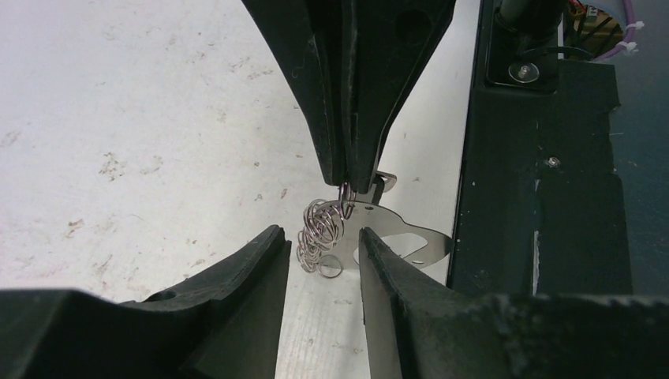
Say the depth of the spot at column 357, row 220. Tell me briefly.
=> Close to 6.3 inches.
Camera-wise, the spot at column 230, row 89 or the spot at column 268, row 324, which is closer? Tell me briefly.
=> That would be the spot at column 268, row 324.
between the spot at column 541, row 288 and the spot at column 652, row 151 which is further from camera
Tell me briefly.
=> Looks like the spot at column 652, row 151.
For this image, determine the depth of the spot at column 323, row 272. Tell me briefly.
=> 11.4 inches or so.
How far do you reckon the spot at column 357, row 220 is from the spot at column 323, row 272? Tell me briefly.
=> Around 5.5 inches.
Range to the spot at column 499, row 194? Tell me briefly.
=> Maybe 12.0 inches.
